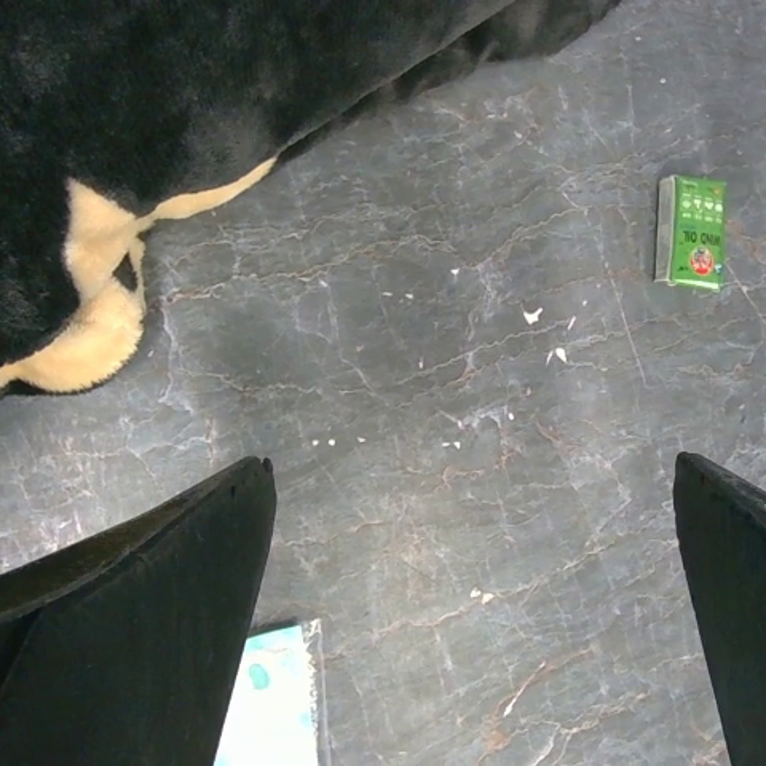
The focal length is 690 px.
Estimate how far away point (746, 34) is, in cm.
40.1
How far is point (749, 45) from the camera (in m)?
0.40
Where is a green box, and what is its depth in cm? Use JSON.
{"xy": [687, 195], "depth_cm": 36.5}
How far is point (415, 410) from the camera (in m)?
0.33
